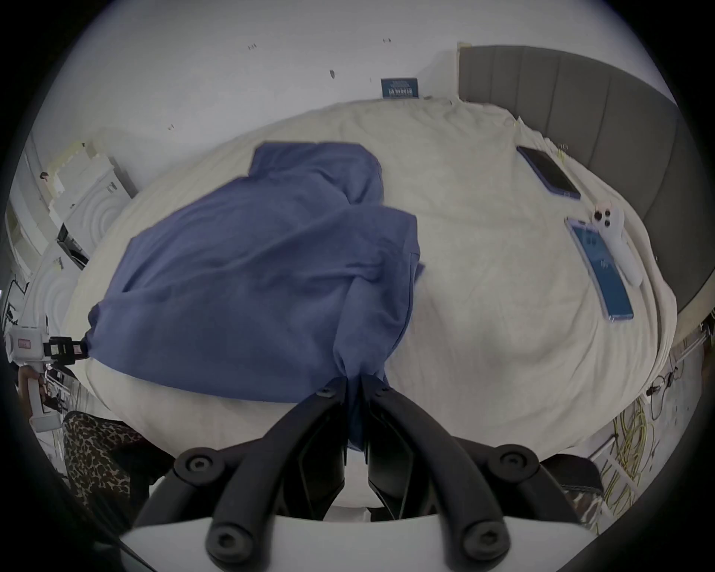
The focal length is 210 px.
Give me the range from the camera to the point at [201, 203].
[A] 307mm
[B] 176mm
[A]
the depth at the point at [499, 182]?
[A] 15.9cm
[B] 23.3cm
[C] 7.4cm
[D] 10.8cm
[B]
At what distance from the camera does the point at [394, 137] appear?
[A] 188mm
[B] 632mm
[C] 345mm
[C]
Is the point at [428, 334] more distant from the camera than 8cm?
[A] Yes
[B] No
[A]
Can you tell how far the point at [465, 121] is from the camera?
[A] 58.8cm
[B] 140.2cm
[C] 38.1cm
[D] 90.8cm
[C]
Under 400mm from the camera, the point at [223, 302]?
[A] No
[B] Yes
[B]
